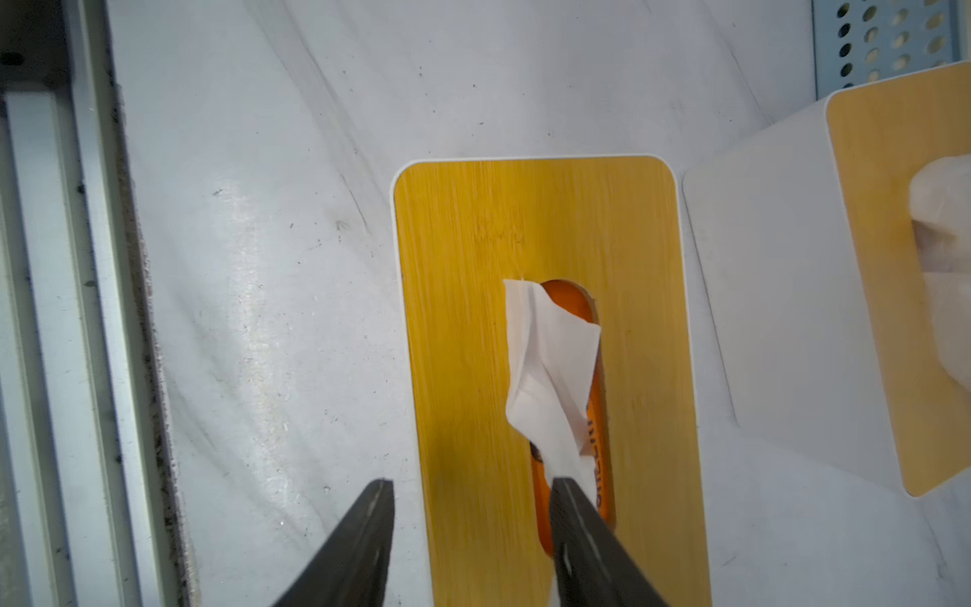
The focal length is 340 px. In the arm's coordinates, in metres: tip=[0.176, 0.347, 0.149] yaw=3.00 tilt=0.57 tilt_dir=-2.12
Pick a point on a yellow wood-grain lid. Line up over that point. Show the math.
Yellow wood-grain lid: pixel (461, 315)
Where the gripper would land: (451, 449)
Offset right in the image: about 0.003 m
Offset up in the image: about 0.048 m
Image right, in the arm's axes = (cos(yaw), sin(yaw)) = (cos(3.00), sin(3.00)) = (-0.990, 0.141)
Image up, in the arm's axes = (-sin(yaw), cos(yaw)) = (-0.141, -0.990)
Move = offset right * image right + offset up * image up = 0.003 * (-0.990, 0.141) + 0.048 * (-0.141, -0.990) = (-0.010, -0.047) m
New position = tip + move = (0.176, 0.347) + (-0.010, -0.047) = (0.166, 0.300) m
Length of the move = sqrt((-0.010)^2 + (-0.047)^2) = 0.048 m
Already lined up (within 0.02 m)? 0.048 >= 0.02, so no
